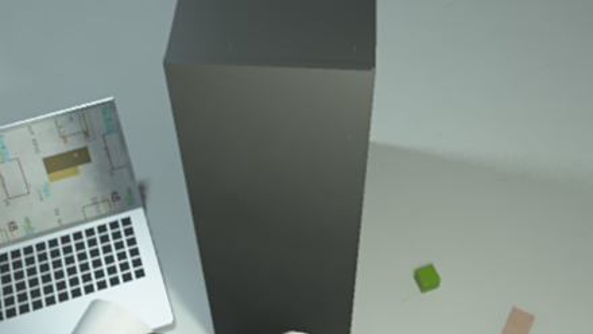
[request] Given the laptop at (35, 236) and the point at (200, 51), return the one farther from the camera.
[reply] The laptop at (35, 236).
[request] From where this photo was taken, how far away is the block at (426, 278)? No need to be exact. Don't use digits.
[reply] One hundred twenty-three centimetres.
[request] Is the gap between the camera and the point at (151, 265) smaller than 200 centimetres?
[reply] Yep.
